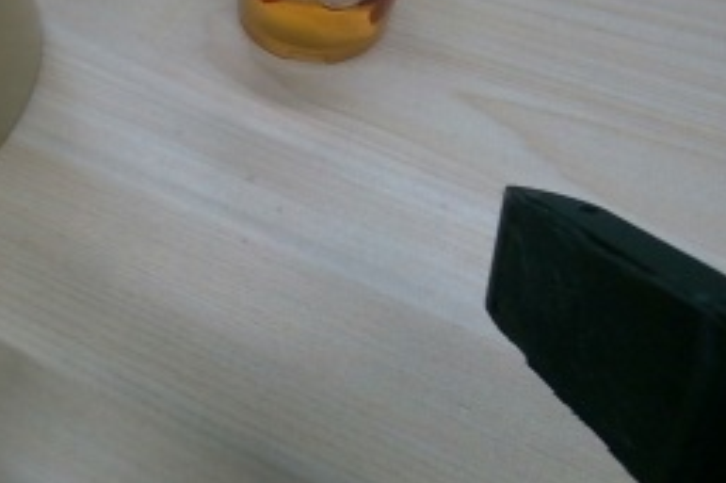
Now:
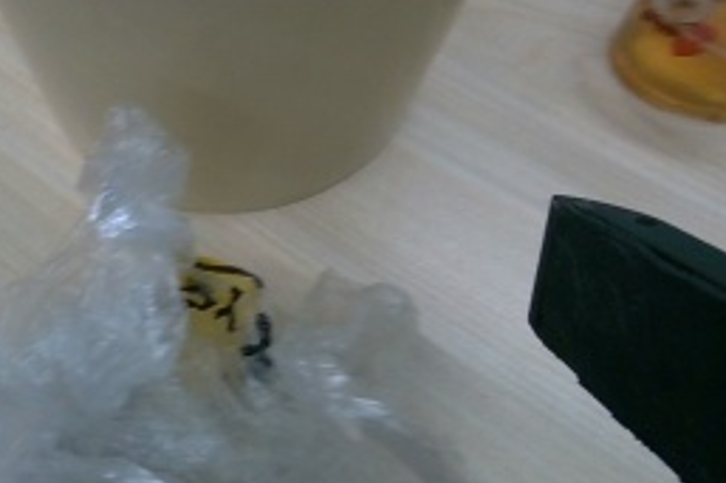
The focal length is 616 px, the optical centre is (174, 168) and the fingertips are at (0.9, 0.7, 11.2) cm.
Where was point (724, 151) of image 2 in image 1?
[335, 91]
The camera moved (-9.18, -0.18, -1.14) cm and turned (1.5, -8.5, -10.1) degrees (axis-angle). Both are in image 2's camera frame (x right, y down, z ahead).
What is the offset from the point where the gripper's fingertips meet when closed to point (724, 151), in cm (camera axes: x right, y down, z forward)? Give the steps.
Same point in image 1: (335, 91)
Lens distortion: small
Without the rotation = (335, 91) rotated by (-1.5, 8.5, 10.1) degrees = (447, 143)
Parallax in x = 447 - 724 = -277 px
Pixels from centre = 447 - 174 = 273 px
Depth = (focal length · move right - pixels from centre · move ahead) / parallax = (616 · (-9.18) - 273 · (-1.14)) / (-277) = (-5654.88 - (-311.22)) / (-277) = -5343.66 / (-277) = 19.3 cm
Right of the camera ≈ 17.4 cm
Down from the camera ≈ -0.6 cm
Offset = (right, down, depth) - fingertips = (17.4, -0.6, 19.3) - (0.9, 0.7, 11.2) = (16.5, -1.3, 8.1) cm
Would the fingertips close on that exact spot? no
